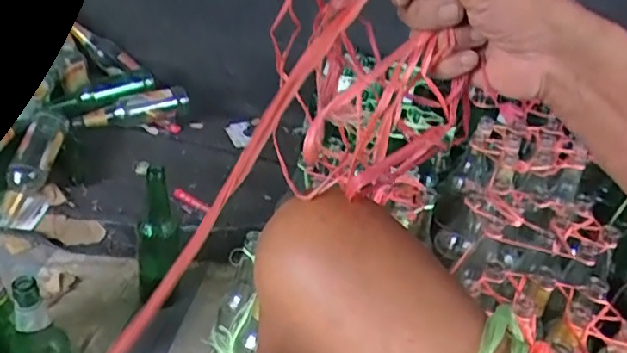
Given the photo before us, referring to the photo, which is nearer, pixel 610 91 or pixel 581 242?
pixel 610 91

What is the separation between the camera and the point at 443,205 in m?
1.183

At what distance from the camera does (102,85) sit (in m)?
1.727

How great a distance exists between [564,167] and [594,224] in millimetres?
191

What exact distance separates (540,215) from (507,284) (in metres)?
0.222

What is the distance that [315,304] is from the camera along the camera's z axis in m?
0.377

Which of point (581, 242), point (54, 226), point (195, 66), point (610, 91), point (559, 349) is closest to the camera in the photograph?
point (610, 91)

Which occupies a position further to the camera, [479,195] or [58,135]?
[58,135]

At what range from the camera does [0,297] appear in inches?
28.92

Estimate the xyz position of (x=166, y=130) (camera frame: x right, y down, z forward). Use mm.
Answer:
(-414, -130, 1613)

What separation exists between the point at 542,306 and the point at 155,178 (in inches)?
24.35

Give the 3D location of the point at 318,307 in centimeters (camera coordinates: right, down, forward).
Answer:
(0.3, 8.6, 37.5)

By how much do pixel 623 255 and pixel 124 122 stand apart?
120.2 centimetres

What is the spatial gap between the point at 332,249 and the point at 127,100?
126.3 centimetres

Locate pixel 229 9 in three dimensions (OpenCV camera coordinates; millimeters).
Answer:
(-218, -433, 1483)

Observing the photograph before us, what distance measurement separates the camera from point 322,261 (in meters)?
0.380

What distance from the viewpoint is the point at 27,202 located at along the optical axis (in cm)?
122.7

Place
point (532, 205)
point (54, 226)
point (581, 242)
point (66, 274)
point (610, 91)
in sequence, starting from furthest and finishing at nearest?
point (54, 226), point (66, 274), point (532, 205), point (581, 242), point (610, 91)

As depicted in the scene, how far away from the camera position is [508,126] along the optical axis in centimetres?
117.4

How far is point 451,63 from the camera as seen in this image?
0.416m

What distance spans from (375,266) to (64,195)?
1.094m

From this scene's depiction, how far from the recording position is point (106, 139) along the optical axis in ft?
4.780

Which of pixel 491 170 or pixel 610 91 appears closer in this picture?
pixel 610 91
